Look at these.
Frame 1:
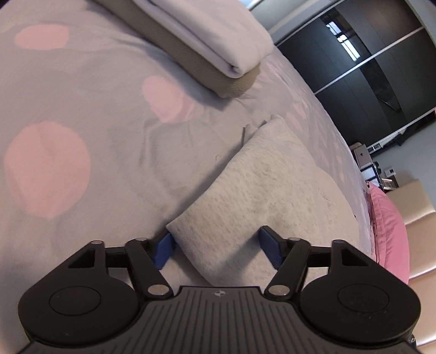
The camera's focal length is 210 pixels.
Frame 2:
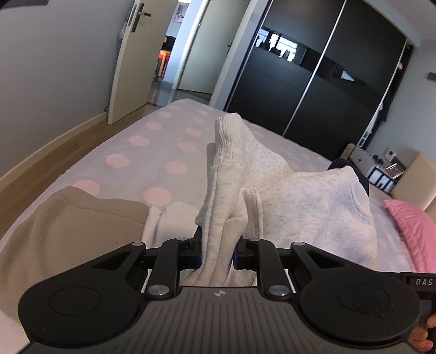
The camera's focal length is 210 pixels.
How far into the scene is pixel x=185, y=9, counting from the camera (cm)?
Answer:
262.2 cm.
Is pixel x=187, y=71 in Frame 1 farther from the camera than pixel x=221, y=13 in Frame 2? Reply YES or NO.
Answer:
NO.
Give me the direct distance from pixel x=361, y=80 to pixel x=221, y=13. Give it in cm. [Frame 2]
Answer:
220.6 cm.
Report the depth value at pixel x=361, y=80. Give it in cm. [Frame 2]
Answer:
165.9 cm.
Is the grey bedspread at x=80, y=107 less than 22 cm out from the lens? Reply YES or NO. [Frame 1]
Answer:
YES.
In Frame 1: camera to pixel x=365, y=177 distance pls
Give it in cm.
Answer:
150.3 cm.
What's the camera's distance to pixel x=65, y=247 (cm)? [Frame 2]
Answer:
22.1 cm.
